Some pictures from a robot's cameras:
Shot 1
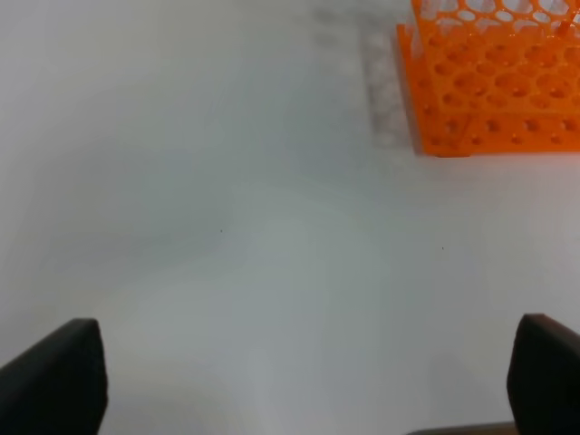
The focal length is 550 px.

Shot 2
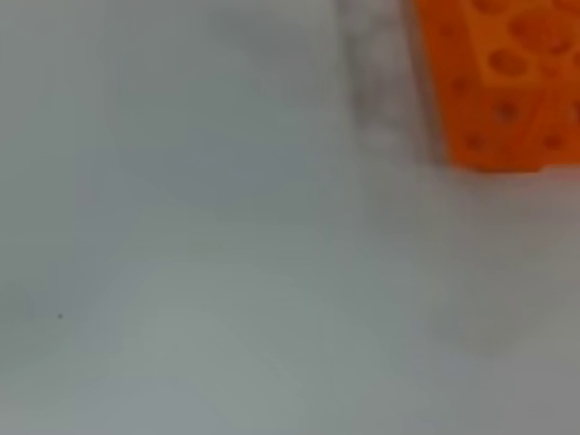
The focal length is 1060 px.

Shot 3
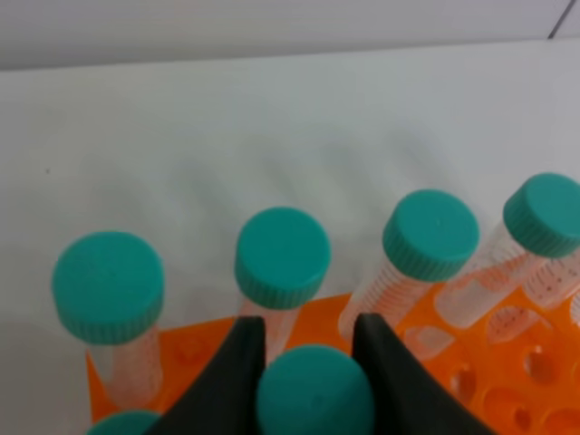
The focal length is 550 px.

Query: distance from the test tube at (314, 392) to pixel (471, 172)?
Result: About 245 mm
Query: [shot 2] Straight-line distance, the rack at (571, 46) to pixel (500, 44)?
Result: About 30 mm
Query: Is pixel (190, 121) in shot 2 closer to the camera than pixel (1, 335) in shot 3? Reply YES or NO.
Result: NO
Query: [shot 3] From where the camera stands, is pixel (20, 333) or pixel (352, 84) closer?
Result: Pixel (20, 333)
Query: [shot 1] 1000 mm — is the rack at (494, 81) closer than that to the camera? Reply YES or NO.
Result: YES
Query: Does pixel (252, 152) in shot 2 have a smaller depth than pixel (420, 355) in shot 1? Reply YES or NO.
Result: NO
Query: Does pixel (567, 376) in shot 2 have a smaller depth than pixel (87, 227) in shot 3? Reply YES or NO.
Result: NO
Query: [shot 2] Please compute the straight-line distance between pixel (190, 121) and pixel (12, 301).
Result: About 116 mm
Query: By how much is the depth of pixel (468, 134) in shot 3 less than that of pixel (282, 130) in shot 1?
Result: 120 mm
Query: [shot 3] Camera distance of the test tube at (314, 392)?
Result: About 95 mm
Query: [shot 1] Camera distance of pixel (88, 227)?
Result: About 381 mm
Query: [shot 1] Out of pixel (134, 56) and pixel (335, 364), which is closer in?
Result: Pixel (335, 364)
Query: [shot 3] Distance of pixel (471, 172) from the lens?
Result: About 313 mm
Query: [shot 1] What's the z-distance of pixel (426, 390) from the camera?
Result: About 340 mm
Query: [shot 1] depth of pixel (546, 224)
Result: About 423 mm
